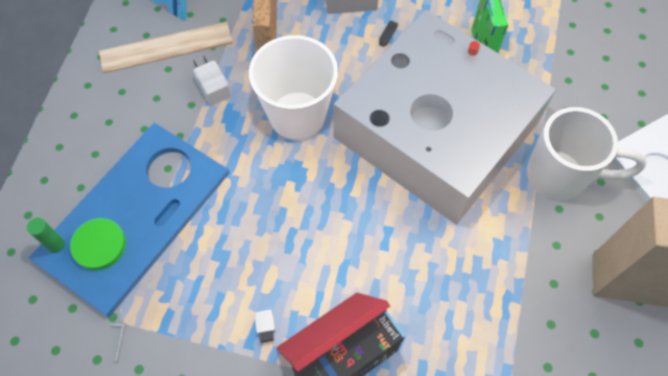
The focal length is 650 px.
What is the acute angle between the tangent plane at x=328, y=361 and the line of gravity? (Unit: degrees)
90
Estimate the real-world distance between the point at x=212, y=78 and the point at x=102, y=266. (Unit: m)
0.240
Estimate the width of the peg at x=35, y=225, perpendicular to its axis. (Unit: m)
0.018
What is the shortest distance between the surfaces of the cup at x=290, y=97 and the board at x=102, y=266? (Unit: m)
0.070
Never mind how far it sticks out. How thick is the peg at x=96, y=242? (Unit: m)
0.053
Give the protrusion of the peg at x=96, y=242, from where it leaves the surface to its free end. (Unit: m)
0.010
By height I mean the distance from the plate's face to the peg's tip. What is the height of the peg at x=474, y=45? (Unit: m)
0.011
